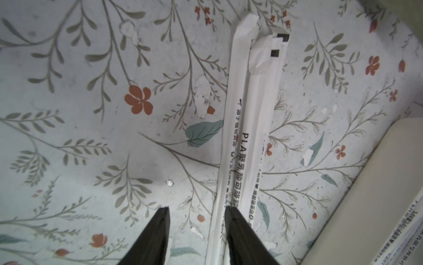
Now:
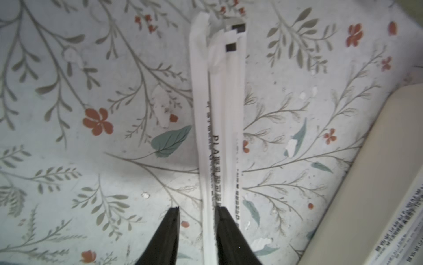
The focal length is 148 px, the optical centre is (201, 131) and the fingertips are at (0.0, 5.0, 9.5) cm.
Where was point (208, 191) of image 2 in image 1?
[223, 188]
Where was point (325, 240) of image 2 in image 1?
[325, 249]
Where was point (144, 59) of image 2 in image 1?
[195, 48]
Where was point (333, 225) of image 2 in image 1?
[333, 236]
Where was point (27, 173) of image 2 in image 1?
[56, 141]
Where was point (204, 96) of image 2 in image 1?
[238, 94]
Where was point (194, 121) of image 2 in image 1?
[225, 116]
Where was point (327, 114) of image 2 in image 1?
[341, 132]
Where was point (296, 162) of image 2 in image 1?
[309, 172]
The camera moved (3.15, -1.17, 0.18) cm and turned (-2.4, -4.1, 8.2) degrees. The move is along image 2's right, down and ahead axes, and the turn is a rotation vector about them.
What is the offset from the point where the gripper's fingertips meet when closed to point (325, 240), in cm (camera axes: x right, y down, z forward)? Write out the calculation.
In image 1: (325, 249)
Lens distortion: small
Corrected for the turn = (325, 249) rotated by (2.4, 4.1, -8.2) degrees = (356, 227)
Shift in x = 356 − 325 = 31 px
Pixels from centre = 356 − 201 = 155 px
Depth = (focal length × move right − pixels from centre × move ahead) / shift = (148 × 3.15 − 155 × 0.18) / 31 = (466.2 − 27.9) / 31 = 438.3 / 31 = 14.1 cm
Right of the camera ≈ 11.9 cm
Down from the camera ≈ 9.7 cm
Offset = (right, down, depth) − fingertips = (11.9, 9.7, 14.1) − (0.0, 5.0, 9.5) = (11.9, 4.7, 4.6) cm
Between the fingers? no
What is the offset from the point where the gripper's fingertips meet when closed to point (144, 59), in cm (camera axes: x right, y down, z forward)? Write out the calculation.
In image 1: (195, 48)
Lens distortion: small
Corrected for the turn = (195, 48) rotated by (2.4, 4.1, -8.2) degrees = (193, 41)
Shift in x = 193 − 144 = 49 px
Pixels from centre = 193 − 201 = -8 px
Depth = (focal length × move right − pixels from centre × move ahead) / shift = (148 × 3.15 − (-8) × 0.18) / 49 = (466.2 − (-1.44)) / 49 = 467.64 / 49 = 9.5 cm
Right of the camera ≈ -3.7 cm
Down from the camera ≈ -4.3 cm
Offset = (right, down, depth) − fingertips = (-3.7, -4.3, 9.5) − (0.0, 5.0, 9.5) = (-3.7, -9.3, 0.0) cm
Between the fingers? no
